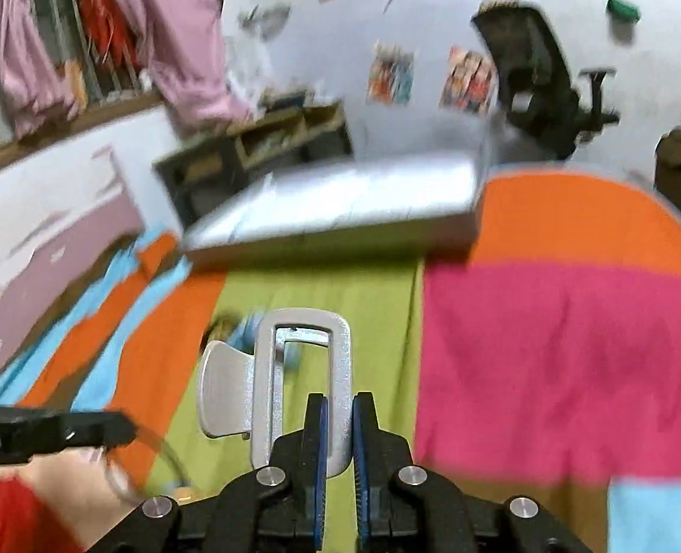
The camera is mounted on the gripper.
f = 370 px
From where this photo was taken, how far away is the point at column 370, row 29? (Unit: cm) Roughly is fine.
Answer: Its depth is about 177 cm.
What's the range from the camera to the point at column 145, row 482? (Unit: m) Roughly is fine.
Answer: 0.22 m.
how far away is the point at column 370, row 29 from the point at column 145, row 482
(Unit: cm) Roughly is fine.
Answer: Best guess: 225 cm.
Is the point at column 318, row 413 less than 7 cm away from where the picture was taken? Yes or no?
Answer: No.
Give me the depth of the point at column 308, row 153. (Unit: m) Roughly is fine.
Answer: Somewhere near 2.28 m.
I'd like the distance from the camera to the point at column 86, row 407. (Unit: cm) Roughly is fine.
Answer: Somewhere near 39 cm.
